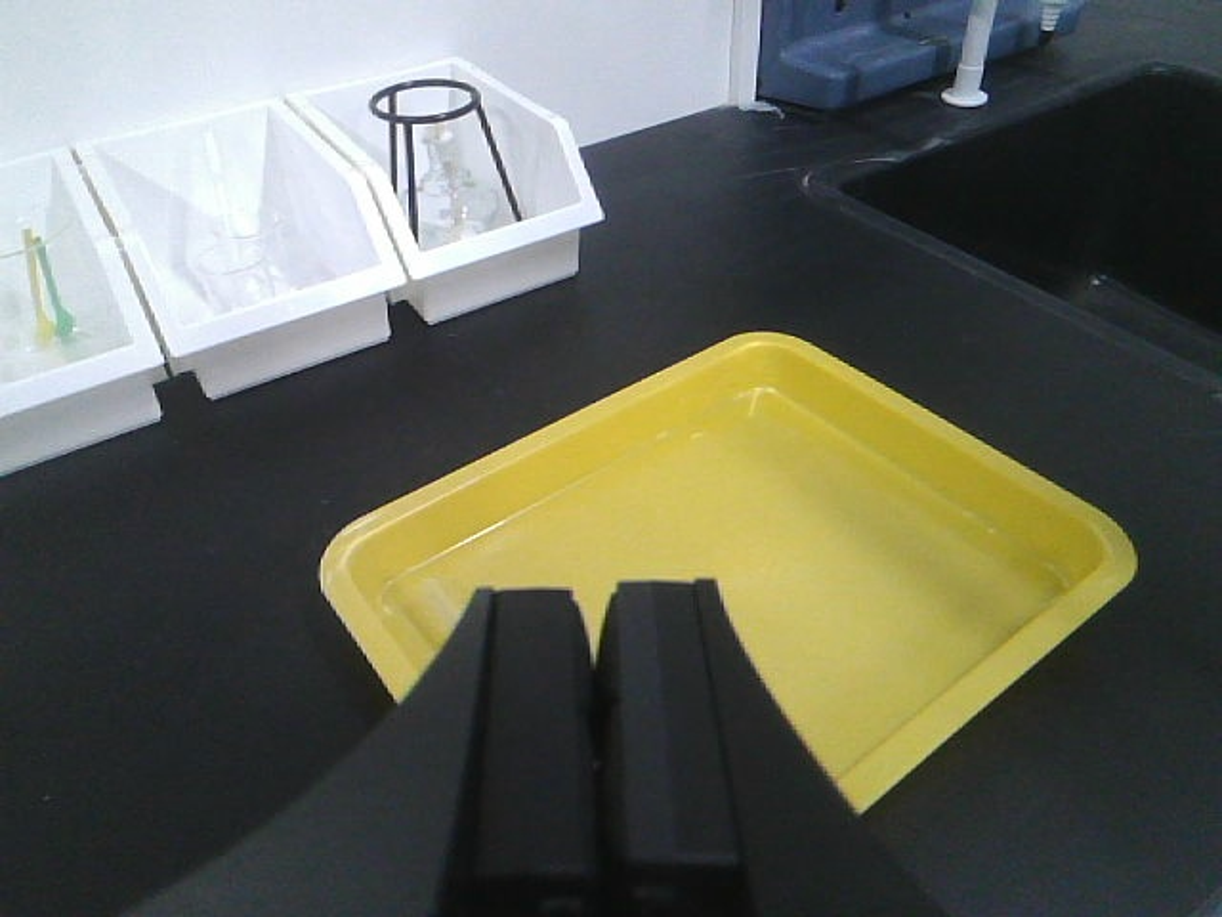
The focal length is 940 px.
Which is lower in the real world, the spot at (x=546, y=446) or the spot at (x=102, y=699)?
spot at (x=102, y=699)
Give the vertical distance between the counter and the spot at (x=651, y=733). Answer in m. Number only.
0.296
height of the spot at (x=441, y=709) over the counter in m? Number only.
0.298
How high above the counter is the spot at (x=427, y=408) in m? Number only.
0.000
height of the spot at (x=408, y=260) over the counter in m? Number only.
0.064
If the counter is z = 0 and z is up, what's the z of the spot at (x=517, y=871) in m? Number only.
0.300
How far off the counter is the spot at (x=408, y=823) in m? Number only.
0.306
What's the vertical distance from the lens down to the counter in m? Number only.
0.377
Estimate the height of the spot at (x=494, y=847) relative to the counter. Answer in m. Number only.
0.300
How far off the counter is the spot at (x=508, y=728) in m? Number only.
0.294
